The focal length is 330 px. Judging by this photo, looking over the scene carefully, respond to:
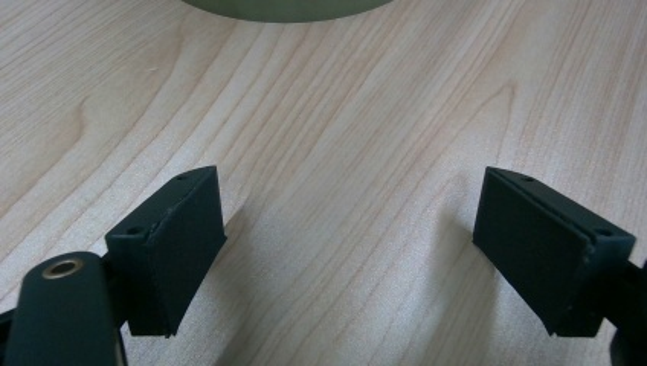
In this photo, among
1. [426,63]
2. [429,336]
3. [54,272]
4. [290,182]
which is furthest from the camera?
[426,63]

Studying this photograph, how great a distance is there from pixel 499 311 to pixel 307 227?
5.9 cm

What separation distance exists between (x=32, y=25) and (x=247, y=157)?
0.395ft

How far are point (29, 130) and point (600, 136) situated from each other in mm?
205

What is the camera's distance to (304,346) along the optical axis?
0.088 metres

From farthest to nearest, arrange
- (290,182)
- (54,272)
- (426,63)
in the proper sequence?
(426,63) → (290,182) → (54,272)

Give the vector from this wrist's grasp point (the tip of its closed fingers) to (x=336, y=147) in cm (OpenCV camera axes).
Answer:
(-0.5, -2.0, 0.2)

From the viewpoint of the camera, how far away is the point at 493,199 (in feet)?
0.268

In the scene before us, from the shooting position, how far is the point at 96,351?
0.143ft

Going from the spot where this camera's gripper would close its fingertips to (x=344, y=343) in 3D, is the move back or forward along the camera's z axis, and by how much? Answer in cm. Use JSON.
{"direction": "back", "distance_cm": 2.5}

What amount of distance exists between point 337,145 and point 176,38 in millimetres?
86

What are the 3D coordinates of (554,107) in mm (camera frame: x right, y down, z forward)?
(86, -28, 123)

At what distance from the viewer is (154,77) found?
5.10 inches

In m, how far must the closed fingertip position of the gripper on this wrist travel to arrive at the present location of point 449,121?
0.047

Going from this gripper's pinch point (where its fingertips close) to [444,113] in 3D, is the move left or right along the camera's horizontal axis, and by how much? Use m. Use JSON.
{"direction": "right", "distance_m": 0.035}

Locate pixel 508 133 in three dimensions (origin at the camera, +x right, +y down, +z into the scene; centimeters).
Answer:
(6.6, -1.8, 11.8)

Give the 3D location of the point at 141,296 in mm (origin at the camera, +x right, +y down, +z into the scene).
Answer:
(-35, 22, 63)

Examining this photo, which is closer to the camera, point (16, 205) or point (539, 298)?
point (539, 298)

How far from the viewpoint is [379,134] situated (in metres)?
0.117

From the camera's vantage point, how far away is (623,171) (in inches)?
4.38

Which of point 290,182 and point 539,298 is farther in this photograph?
point 290,182

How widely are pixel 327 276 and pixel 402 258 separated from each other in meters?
0.023

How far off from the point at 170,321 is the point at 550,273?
0.252 feet

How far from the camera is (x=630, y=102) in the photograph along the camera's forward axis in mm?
124

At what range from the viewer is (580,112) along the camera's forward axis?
0.122 meters

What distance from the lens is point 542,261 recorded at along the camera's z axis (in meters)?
0.068

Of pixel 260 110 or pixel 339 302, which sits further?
pixel 260 110
